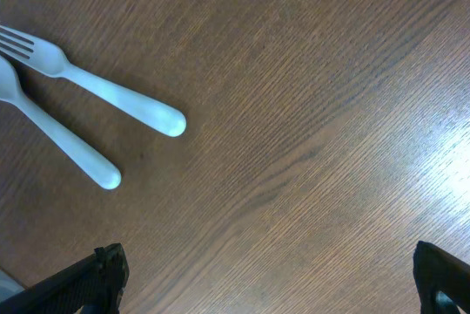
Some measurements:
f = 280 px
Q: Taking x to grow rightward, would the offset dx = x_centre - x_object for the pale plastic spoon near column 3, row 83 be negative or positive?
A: Positive.
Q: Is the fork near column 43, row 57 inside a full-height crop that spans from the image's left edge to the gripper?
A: Yes.
